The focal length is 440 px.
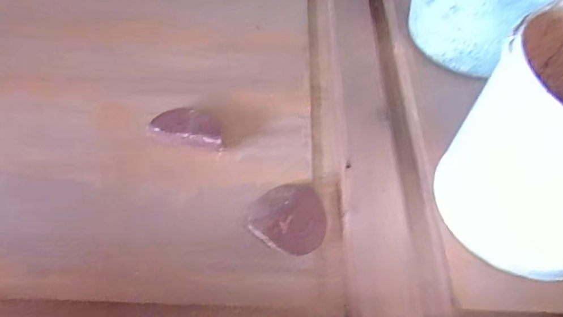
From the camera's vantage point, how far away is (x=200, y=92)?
543 mm

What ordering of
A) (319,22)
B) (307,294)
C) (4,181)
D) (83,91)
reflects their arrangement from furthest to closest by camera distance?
1. (319,22)
2. (83,91)
3. (4,181)
4. (307,294)

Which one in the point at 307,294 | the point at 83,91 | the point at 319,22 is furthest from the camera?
the point at 319,22

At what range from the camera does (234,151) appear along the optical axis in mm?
485

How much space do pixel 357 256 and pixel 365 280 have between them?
0.025 metres

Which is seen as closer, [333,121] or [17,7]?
[333,121]

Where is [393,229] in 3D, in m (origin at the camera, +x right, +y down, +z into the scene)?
(0.112, 0.071, 0.440)

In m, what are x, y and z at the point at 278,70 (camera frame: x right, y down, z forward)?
(-0.004, -0.115, 0.577)

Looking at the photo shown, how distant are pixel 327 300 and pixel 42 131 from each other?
0.377 meters

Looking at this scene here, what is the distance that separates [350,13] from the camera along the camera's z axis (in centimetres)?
64.8

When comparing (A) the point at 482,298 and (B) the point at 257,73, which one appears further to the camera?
(B) the point at 257,73

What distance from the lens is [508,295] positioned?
1.358 feet

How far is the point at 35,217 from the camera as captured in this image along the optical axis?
0.445 meters

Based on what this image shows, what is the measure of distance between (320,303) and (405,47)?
38.5 cm

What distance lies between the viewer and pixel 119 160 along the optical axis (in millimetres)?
484

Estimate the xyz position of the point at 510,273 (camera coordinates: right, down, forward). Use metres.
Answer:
(0.217, 0.108, 0.417)

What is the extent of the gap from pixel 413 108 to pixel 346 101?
0.083 m

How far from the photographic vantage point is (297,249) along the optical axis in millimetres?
419

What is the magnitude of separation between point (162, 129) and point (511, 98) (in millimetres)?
347

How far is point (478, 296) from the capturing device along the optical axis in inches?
16.28

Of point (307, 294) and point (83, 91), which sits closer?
point (307, 294)

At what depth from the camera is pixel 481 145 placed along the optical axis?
1.283 feet

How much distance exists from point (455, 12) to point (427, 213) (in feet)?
0.776
